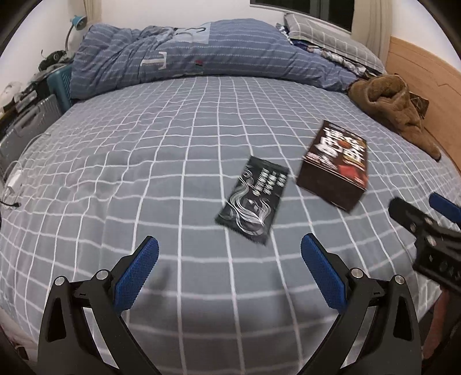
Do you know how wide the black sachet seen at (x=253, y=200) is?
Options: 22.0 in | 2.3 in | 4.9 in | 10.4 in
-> 2.3 in
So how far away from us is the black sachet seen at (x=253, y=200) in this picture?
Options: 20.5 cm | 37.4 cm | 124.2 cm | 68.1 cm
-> 20.5 cm
